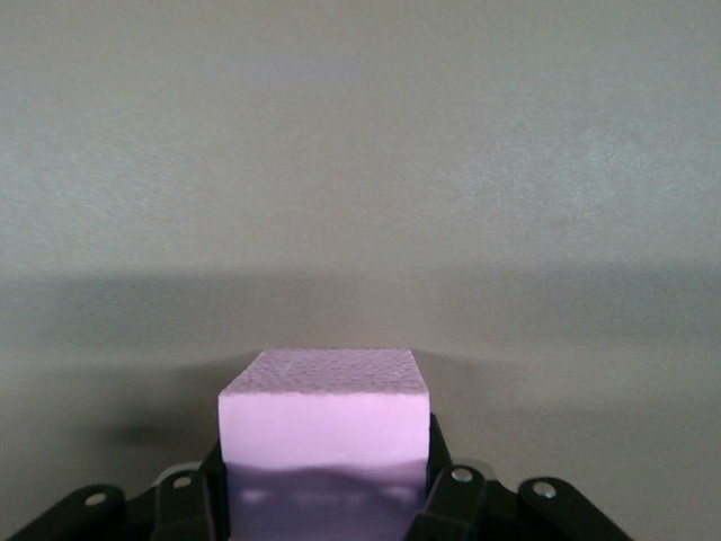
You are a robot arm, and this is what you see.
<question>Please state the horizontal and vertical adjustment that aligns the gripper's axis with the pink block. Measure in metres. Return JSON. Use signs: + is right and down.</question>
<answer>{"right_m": 0.000, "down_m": -0.022}</answer>
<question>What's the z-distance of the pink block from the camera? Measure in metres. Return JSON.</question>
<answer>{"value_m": 0.120}</answer>
